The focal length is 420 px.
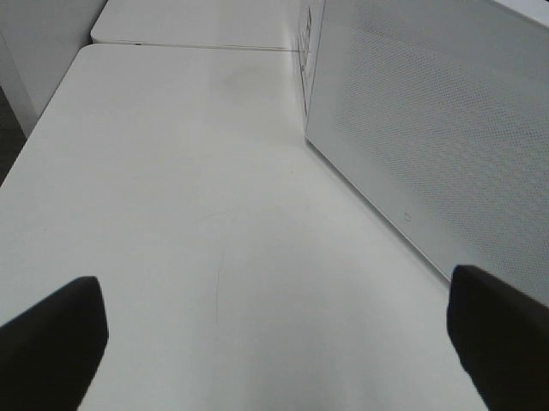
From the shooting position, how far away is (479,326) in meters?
0.105

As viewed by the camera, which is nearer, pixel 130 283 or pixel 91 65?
pixel 130 283

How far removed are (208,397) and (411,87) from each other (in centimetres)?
29.8

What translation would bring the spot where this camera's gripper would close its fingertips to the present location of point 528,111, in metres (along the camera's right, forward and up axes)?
(0.169, 0.161, 0.081)

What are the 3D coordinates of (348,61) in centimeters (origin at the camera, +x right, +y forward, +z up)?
(7.3, 40.9, 12.1)

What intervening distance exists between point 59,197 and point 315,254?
0.917ft

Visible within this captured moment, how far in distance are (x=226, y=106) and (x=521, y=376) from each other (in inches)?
20.94

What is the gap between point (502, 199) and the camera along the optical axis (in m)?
0.323

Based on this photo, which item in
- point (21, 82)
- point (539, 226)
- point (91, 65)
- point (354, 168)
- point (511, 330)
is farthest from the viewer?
point (91, 65)

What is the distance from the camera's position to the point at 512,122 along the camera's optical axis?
0.965ft

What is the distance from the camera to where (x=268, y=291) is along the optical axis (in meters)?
0.393

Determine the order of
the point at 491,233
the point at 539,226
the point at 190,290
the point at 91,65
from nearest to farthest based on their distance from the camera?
1. the point at 539,226
2. the point at 491,233
3. the point at 190,290
4. the point at 91,65

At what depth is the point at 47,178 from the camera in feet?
1.561

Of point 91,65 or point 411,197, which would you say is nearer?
point 411,197

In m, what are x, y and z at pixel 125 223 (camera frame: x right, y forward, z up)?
(-0.152, 0.440, -0.037)

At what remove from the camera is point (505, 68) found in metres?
0.284

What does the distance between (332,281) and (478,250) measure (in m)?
0.130

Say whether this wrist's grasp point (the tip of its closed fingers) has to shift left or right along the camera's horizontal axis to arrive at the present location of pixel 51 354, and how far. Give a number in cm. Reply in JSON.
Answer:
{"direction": "left", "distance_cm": 4.8}

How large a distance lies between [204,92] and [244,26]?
8.14 inches

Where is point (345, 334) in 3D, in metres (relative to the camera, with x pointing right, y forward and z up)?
(0.063, 0.369, -0.128)

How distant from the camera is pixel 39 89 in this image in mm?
548

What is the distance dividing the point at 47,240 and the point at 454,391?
1.281ft

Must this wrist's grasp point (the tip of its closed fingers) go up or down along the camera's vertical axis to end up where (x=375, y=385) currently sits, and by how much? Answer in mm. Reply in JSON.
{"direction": "down", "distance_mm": 127}

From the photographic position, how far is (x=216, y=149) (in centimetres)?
52.5

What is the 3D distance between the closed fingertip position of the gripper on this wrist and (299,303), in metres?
0.278

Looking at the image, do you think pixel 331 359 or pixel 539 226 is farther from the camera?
pixel 331 359

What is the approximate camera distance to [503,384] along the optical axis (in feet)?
0.318
